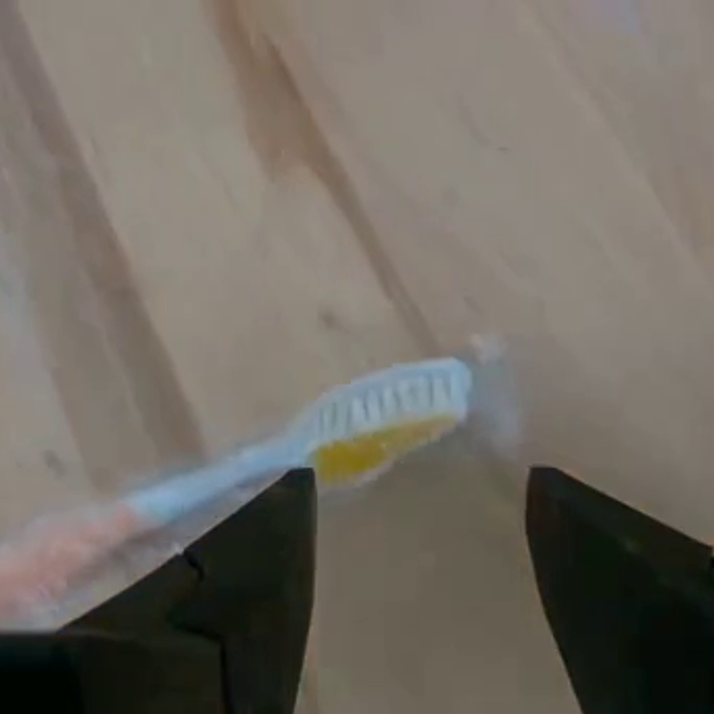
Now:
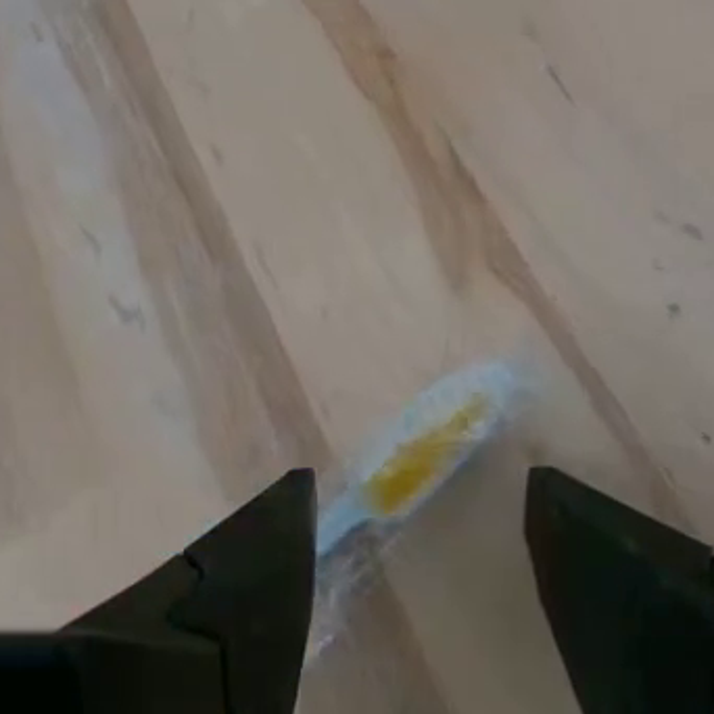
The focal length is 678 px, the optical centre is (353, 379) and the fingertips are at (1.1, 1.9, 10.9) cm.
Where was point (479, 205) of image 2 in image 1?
[296, 102]
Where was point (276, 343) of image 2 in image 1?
[108, 228]
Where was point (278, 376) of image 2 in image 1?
[109, 260]
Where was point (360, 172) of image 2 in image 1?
[189, 65]
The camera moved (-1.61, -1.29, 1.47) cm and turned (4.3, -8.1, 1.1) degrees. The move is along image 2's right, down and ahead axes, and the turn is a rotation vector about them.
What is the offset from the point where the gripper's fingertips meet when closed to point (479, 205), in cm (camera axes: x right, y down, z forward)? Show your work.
Match in image 1: (296, 102)
Lens distortion: small
With the camera's turn undone = (296, 102) rotated by (-4.3, 8.1, -1.1) degrees = (388, 161)
Disparity in x = 388 - 479 = -91 px
Pixels from centre = 388 - 353 = 35 px
Depth = (focal length × move right - pixels from centre × move ahead) / disparity = (678 × (-1.61) - 35 × 1.47) / (-91) = (-1091.58 - 51.45) / (-91) = -1143.03 / (-91) = 12.6 cm
Right of the camera = (x - centre x) × depth / focal length = (479 - 353) × 12.6 / 678 = 2.3 cm
Down from the camera = (y - centre y) × depth / focal length = (205 - 379) × 12.6 / 678 = -3.2 cm
From the fingertips = (right, down, depth) - fingertips = (2.3, -3.2, 12.6) - (1.1, 1.9, 10.9) = (1.2, -5.1, 1.7) cm
Is that point where the fingertips would close? no
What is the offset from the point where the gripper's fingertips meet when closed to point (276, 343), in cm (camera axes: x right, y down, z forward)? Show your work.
Match in image 1: (108, 228)
Lens distortion: small
With the camera's turn undone = (108, 228) rotated by (-4.3, 8.1, -1.1) degrees = (212, 289)
Disparity in x = 212 - 276 = -64 px
Pixels from centre = 212 - 353 = -141 px
Depth = (focal length × move right - pixels from centre × move ahead) / disparity = (678 × (-1.61) - (-141) × 1.47) / (-64) = (-1091.58 - (-207.27)) / (-64) = -884.31 / (-64) = 13.8 cm
Right of the camera = (x - centre x) × depth / focal length = (276 - 353) × 13.8 / 678 = -1.6 cm
Down from the camera = (y - centre y) × depth / focal length = (343 - 379) × 13.8 / 678 = -0.7 cm
From the fingertips = (right, down, depth) - fingertips = (-1.6, -0.7, 13.8) - (1.1, 1.9, 10.9) = (-2.7, -2.6, 2.9) cm
Is that point where the fingertips would close? no
